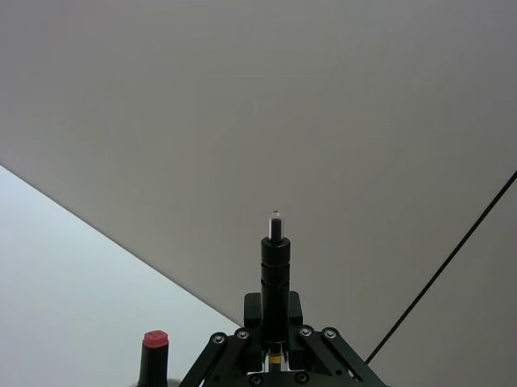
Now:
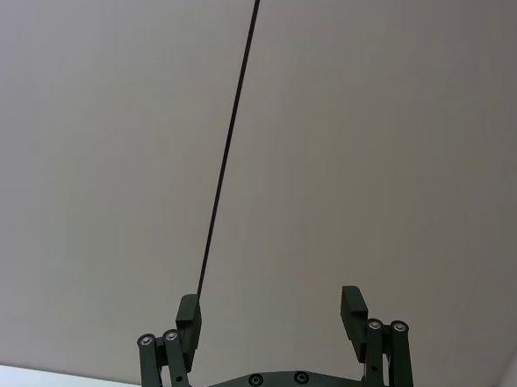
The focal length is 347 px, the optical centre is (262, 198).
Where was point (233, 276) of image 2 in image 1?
[456, 310]
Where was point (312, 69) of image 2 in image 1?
out of view
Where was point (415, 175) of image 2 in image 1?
out of view
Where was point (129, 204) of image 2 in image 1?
[384, 202]
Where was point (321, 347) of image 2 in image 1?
out of view
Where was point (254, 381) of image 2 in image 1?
on the gripper
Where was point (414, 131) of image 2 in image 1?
out of view
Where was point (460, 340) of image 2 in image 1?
out of view
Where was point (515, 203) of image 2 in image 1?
out of view
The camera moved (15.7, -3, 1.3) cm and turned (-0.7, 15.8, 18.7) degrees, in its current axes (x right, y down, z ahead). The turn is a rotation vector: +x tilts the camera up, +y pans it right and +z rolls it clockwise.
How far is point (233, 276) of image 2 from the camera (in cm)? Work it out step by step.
In image 1: (456, 310)
Lens distortion: small
Corrected for the turn = (456, 310) rotated by (0.7, -15.8, -18.7) degrees = (367, 247)
Parallax in x = 367 − 233 = 134 px
Pixels from centre = 367 − 262 = 105 px
Depth = (focal length × move right − pixels from centre × move ahead) ÷ parallax = (347 × 15.7 − 105 × 1.3) ÷ 134 = (5447.9 − 136.5) ÷ 134 = 5311.4 ÷ 134 = 39.6 cm
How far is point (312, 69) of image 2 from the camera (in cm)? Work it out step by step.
In image 1: out of view, so can't triangulate
Depth by eye ≈ 30.7 cm
